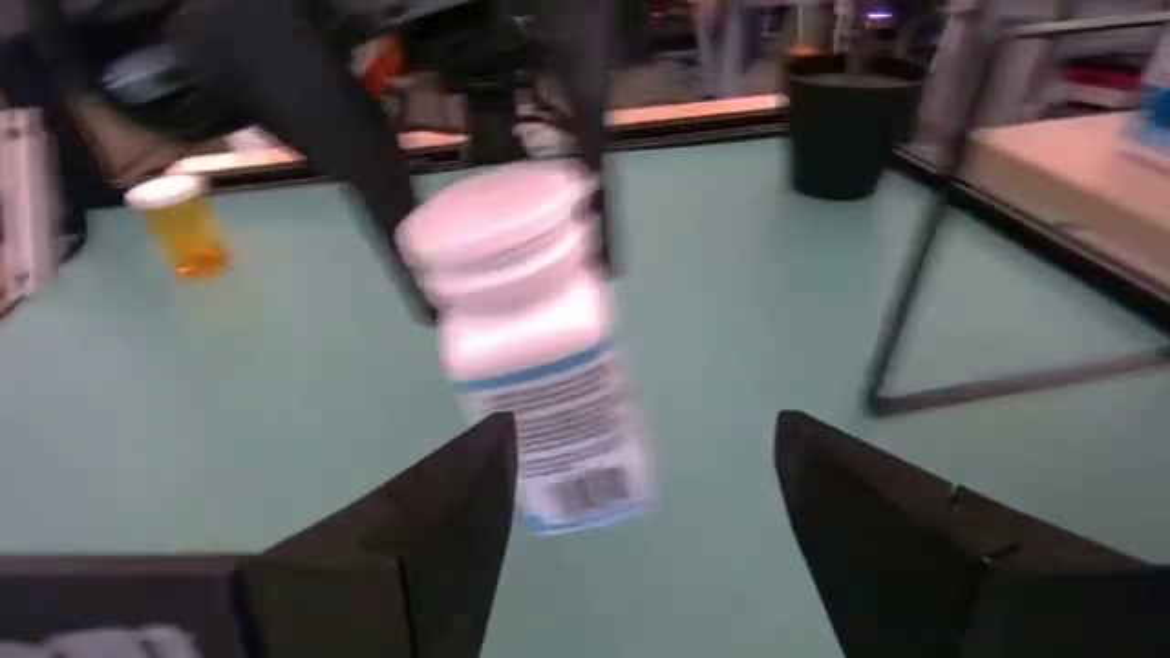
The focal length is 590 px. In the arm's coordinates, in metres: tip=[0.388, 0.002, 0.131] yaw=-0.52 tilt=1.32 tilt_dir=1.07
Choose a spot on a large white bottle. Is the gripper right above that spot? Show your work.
Large white bottle: pixel (498, 238)
Where the gripper would land: below the picture
Offset right in the picture ≈ -0.026 m
Offset up in the picture ≈ 0.023 m
Picture right, in the arm's axes = (cos(yaw), sin(yaw)) = (cos(-0.52), sin(-0.52)) = (0.868, -0.497)
Picture up, in the arm's axes = (-sin(yaw), cos(yaw)) = (0.497, 0.868)
Move = offset right * picture right + offset up * picture up = -0.026 * (0.868, -0.497) + 0.023 * (0.497, 0.868) = (-0.011, 0.033) m
New position = tip + move = (0.388, 0.002) + (-0.011, 0.033) = (0.377, 0.035) m
Length of the move = sqrt((-0.011)^2 + 0.033^2) = 0.035 m
Lined up (within 0.02 m)? 0.035 >= 0.02, so no
